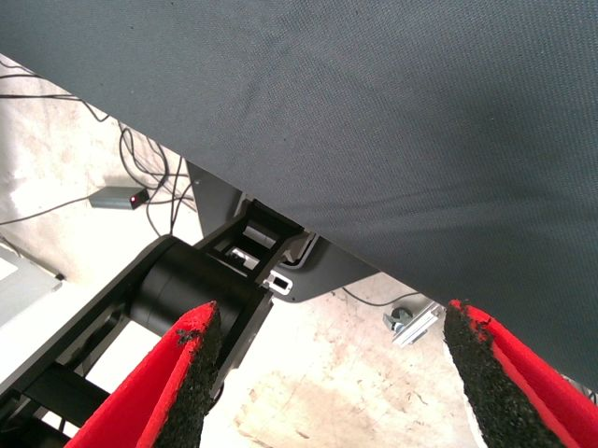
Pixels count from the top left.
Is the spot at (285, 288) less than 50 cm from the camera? Nope.
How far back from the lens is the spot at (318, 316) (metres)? Roughly 1.605 m from the viewpoint.
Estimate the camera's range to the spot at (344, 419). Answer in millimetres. The depth is 1924 mm.
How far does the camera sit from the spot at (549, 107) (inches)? It's about 4.7 in away.
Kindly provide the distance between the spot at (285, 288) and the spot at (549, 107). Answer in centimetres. Around 98.3 cm, point to point.
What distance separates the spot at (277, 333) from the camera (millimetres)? Approximately 1737 mm.
